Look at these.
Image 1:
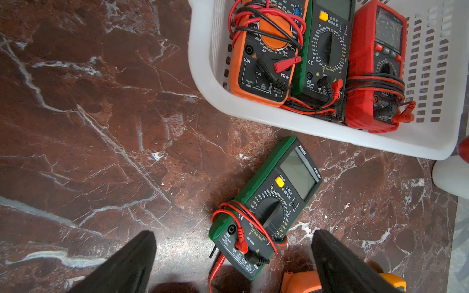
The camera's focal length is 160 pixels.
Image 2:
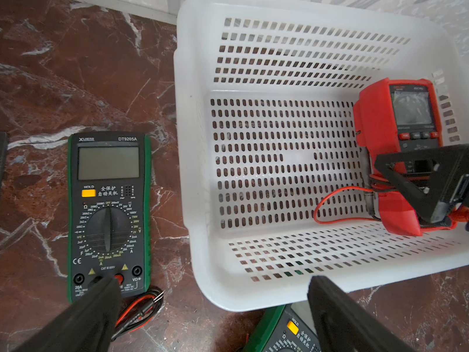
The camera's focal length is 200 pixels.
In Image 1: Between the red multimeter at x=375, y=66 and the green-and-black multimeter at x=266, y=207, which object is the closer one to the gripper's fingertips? the green-and-black multimeter
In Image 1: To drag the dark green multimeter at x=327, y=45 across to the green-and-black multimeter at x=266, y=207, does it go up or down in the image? down
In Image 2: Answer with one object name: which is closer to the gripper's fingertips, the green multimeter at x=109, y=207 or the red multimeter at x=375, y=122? the green multimeter
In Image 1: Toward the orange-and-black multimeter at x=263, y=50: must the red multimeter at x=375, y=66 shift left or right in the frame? left
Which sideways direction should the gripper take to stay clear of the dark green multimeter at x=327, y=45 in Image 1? left
